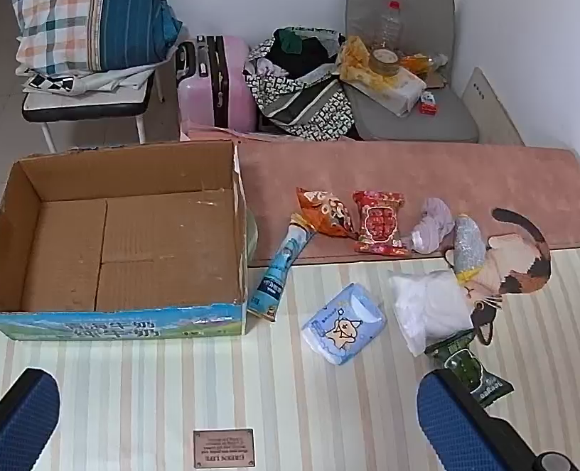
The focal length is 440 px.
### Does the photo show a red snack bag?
Yes

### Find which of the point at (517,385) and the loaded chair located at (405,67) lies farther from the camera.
loaded chair located at (405,67)

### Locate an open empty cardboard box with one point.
(121,244)

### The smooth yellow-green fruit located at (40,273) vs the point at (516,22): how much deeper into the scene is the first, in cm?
Smooth yellow-green fruit not visible

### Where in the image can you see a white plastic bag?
(426,308)

